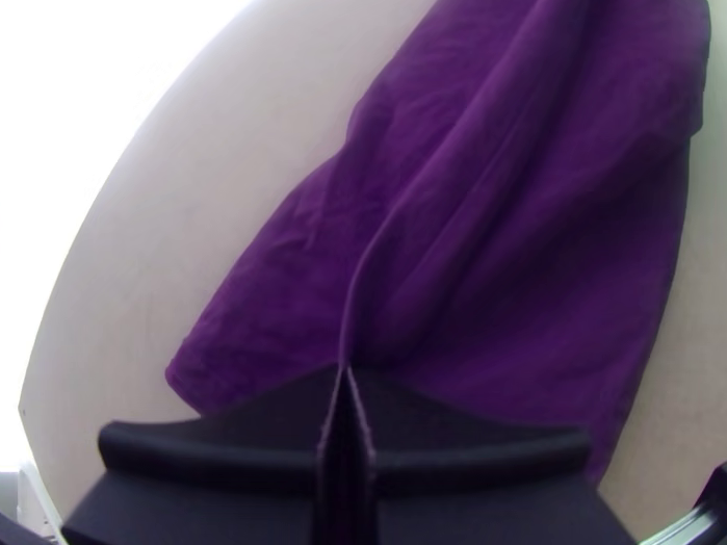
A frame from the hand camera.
How far does the surface at (98,158) lie from the point of view of this shot?
A: 147.1 cm
B: 66.9 cm
C: 30.4 cm
-> C
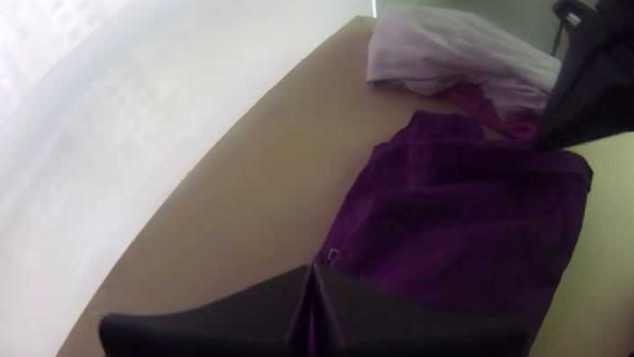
How far does the surface at (221,347) lie from the point of view of this shot?
A: 3.6 cm
B: 2.5 cm
-> A
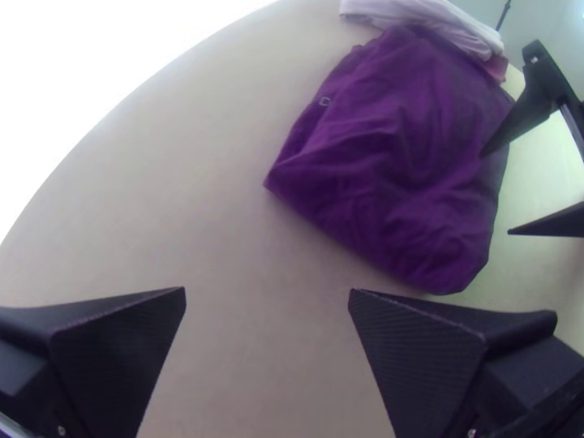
How far does the surface at (467,88) lie from the point of view of this shot?
A: 13.7 cm
B: 22.7 cm
C: 8.3 cm
D: 37.5 cm
-> B
